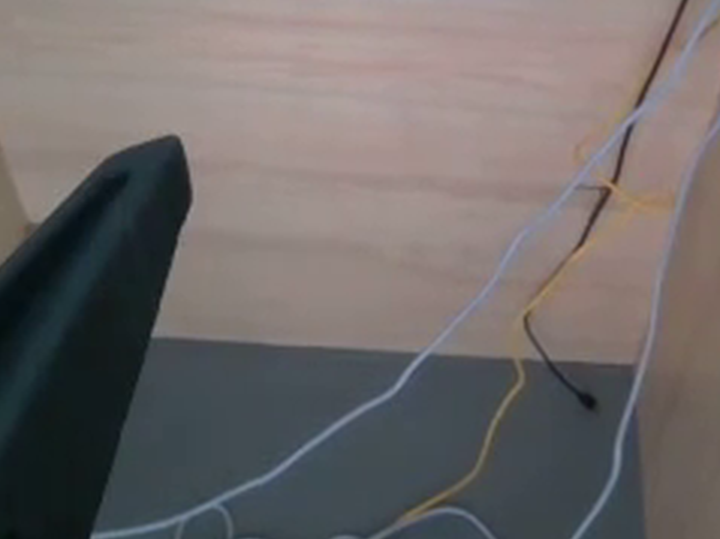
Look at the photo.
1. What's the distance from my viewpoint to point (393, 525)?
47.2 in
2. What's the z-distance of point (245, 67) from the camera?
40.0 in
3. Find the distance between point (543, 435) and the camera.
49.3 in
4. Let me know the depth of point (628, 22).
35.8 in
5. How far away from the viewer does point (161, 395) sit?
52.1 in
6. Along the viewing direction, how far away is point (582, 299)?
47.8 in
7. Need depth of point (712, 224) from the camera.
37.6 in
